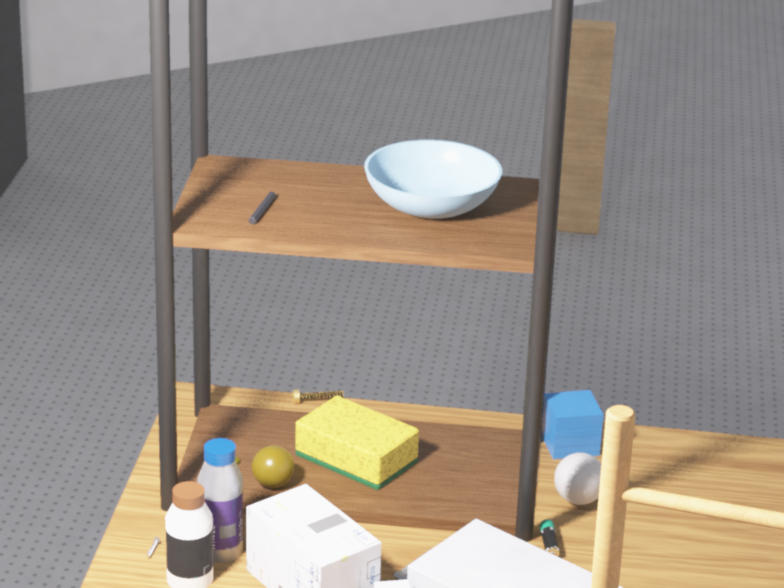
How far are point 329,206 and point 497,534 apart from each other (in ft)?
1.168

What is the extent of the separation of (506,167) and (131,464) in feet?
4.945

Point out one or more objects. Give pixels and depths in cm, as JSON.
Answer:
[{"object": "bottle", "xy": [224, 498], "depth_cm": 205.6}, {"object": "block", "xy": [572, 424], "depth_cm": 225.8}]

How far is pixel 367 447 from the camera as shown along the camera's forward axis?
85.91 inches

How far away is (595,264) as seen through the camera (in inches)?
180.18

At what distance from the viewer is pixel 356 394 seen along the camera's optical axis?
4.064 meters

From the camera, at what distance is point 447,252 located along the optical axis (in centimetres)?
201.0

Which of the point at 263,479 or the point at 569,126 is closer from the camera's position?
the point at 263,479

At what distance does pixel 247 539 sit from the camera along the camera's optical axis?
206.2 cm

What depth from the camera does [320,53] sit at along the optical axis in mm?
5597

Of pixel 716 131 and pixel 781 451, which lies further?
pixel 716 131

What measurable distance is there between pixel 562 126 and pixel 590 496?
0.433m

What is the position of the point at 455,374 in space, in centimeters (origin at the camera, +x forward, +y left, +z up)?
(414.4, -12.2, -15.5)

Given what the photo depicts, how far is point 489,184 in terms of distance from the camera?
2094 millimetres

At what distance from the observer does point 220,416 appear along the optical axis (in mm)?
2304

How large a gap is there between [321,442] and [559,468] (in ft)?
0.804

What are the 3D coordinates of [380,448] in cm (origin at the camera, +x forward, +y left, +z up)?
(218.0, 1.2, -15.6)

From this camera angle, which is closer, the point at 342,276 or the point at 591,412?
the point at 591,412
